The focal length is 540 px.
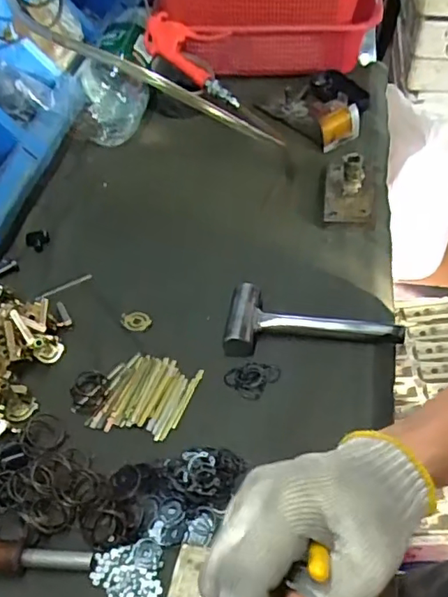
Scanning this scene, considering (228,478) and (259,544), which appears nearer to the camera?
(259,544)

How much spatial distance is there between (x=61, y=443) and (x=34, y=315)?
15.1cm

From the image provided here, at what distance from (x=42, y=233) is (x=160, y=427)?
320 mm

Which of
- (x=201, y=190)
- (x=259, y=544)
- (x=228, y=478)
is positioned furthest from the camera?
(x=201, y=190)

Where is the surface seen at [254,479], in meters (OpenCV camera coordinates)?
(0.016, 0.095, 0.275)

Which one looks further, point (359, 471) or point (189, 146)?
point (189, 146)

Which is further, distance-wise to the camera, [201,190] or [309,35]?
[309,35]

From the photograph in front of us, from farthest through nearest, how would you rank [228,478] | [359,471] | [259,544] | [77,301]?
[77,301], [228,478], [359,471], [259,544]

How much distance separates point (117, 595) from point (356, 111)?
67.6 cm

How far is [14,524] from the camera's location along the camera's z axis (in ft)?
1.455

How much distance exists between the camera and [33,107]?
2.579 feet

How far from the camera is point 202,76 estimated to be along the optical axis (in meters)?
0.826

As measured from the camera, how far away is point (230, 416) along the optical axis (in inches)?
19.63

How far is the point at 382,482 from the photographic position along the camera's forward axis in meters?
0.279

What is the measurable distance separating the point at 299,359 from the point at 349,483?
27.3cm

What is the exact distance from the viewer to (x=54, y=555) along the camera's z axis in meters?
0.419

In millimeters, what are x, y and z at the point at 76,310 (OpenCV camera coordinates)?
(-160, 16, 606)

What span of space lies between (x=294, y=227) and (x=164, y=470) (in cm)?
33.4

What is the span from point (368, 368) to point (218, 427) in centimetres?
15.5

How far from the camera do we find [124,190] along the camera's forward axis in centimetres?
76.3

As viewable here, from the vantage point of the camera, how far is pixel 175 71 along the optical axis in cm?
83.6

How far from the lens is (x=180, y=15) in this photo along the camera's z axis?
0.955m

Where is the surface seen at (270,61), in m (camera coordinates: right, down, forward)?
(0.077, -0.379, 0.915)
